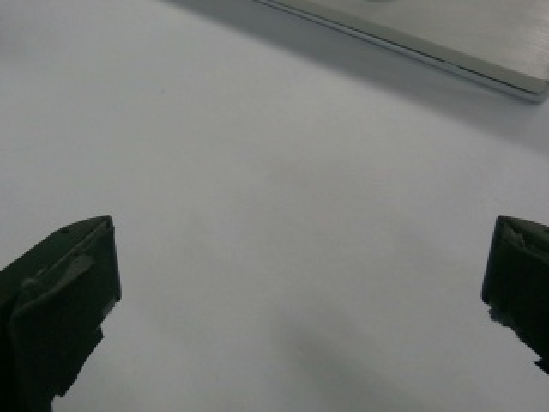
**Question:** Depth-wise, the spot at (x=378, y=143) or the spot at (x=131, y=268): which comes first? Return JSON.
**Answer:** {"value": "spot at (x=131, y=268)"}

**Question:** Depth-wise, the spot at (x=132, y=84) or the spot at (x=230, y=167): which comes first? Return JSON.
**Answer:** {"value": "spot at (x=230, y=167)"}

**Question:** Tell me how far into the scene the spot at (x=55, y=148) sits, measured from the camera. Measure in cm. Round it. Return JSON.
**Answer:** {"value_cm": 23}

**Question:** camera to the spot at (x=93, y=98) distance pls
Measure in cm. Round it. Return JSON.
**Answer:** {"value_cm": 25}

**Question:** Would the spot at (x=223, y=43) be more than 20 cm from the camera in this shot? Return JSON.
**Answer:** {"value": true}

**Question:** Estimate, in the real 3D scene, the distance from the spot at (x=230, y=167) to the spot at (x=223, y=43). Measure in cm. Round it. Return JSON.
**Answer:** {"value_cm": 13}

